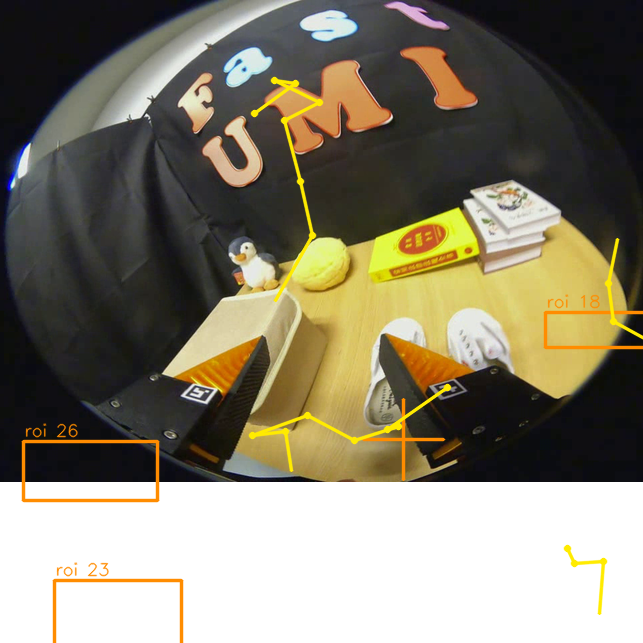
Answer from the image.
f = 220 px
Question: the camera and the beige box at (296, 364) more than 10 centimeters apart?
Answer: yes

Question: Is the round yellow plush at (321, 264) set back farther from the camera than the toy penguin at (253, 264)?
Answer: no

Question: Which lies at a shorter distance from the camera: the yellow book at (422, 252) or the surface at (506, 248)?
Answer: the surface at (506, 248)

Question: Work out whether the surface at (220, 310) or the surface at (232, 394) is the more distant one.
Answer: the surface at (220, 310)

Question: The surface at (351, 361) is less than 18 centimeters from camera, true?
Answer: no

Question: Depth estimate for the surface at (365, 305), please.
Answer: approximately 46.8 centimeters

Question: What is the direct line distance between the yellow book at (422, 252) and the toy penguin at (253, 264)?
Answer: approximately 52.2 centimeters

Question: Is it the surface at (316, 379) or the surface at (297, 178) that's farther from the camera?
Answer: the surface at (297, 178)

